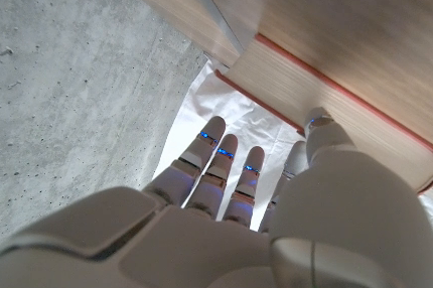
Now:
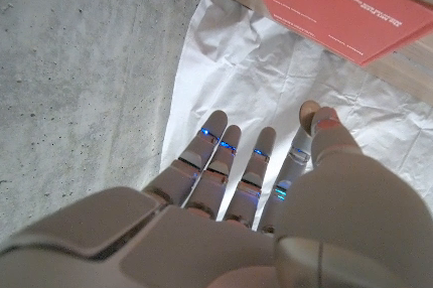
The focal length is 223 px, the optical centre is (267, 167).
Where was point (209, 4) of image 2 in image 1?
[210, 72]
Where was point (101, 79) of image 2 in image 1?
[94, 135]
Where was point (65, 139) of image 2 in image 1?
[46, 193]
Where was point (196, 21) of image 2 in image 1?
[196, 86]
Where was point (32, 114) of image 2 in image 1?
[16, 173]
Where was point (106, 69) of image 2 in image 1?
[101, 127]
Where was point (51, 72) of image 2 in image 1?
[45, 133]
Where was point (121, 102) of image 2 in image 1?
[111, 153]
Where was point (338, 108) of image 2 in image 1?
hidden
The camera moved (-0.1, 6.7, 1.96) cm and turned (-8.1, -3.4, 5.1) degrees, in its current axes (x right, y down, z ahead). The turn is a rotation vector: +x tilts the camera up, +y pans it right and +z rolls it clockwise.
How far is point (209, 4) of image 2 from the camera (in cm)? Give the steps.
Match in image 1: (210, 72)
Lens distortion: small, but non-square pixels can throw off triangulation
Depth ≈ 56.4 cm
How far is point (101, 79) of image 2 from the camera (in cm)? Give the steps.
Match in image 1: (94, 135)
Lens distortion: small, but non-square pixels can throw off triangulation
Depth ≈ 43.7 cm
